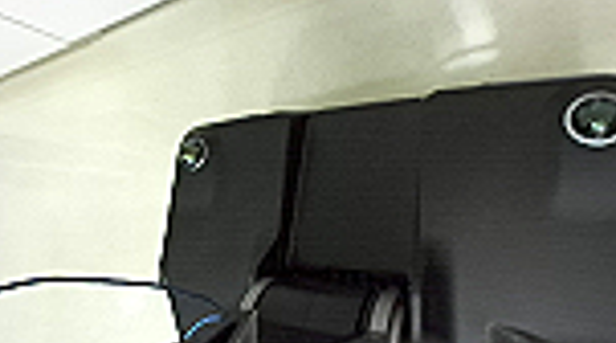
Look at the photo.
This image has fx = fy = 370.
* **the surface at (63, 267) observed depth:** 123.4 cm.
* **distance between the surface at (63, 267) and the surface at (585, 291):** 140.2 cm.
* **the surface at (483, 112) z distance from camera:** 41.8 cm.
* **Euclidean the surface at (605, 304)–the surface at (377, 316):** 22.1 cm.
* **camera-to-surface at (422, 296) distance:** 38.7 cm.
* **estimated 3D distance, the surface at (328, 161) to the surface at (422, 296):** 23.7 cm.
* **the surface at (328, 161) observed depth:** 55.1 cm.
